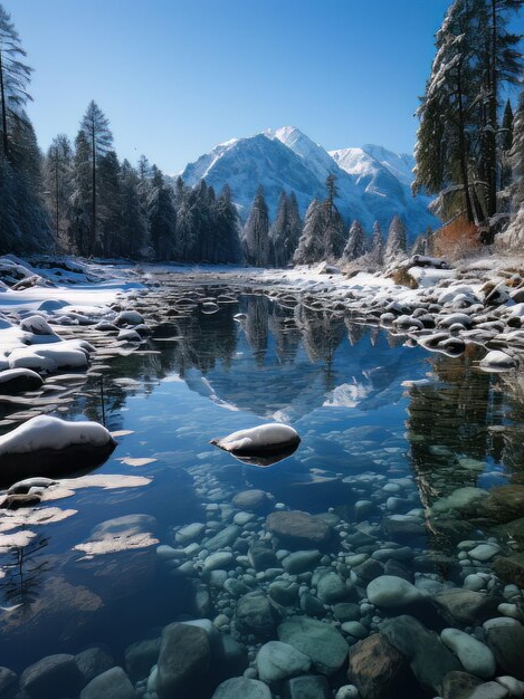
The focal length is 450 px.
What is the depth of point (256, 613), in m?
2.30
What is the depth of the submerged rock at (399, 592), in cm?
244.9
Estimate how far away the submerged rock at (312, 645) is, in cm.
214.6
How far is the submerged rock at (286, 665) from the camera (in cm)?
203.1
